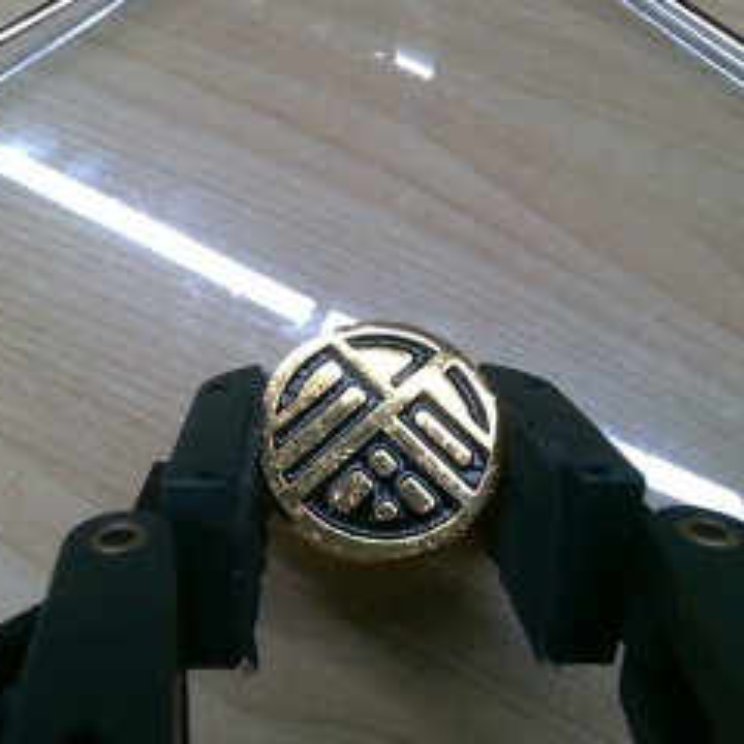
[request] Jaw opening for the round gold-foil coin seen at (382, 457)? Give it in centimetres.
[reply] Approx. 2.8 cm.
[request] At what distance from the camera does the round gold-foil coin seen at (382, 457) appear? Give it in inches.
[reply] Approx. 3.1 in.
